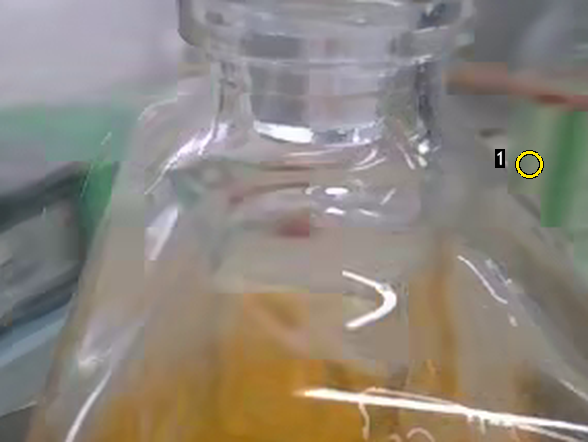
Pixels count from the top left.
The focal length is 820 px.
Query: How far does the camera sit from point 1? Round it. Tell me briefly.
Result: Around 47 cm.
